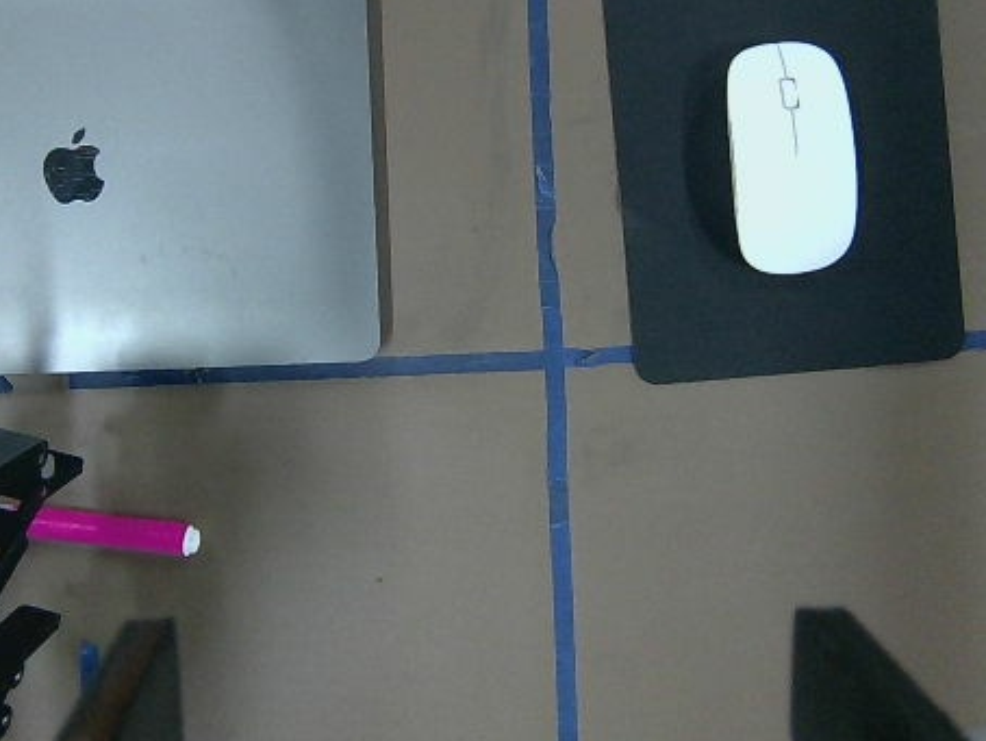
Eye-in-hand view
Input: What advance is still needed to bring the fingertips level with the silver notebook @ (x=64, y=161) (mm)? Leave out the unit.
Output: 350
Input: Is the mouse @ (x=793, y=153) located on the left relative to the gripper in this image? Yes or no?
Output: no
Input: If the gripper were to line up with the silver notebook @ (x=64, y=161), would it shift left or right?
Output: left
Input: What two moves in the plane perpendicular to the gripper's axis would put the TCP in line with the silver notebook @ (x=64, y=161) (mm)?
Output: left by 184 and up by 78
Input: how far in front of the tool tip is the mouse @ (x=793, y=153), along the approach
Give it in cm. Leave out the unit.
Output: 32.8
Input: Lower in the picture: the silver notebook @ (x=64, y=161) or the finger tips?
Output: the finger tips
